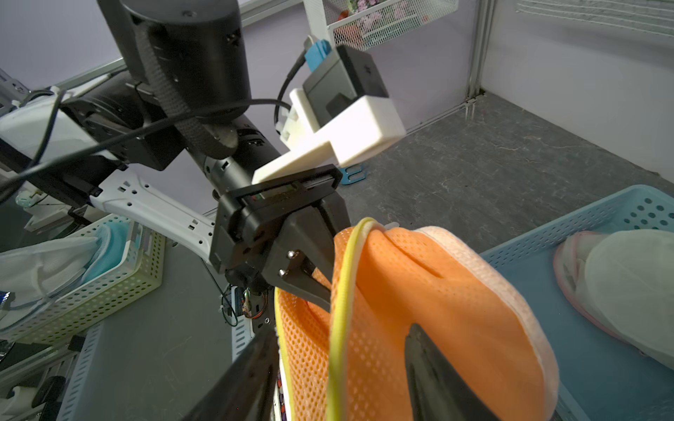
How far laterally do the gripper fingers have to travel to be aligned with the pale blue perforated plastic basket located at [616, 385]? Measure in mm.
right 348mm

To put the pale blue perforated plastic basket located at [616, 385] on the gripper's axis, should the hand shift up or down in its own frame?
down

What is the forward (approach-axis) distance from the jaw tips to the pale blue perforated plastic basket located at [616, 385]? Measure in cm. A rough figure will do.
approximately 11cm

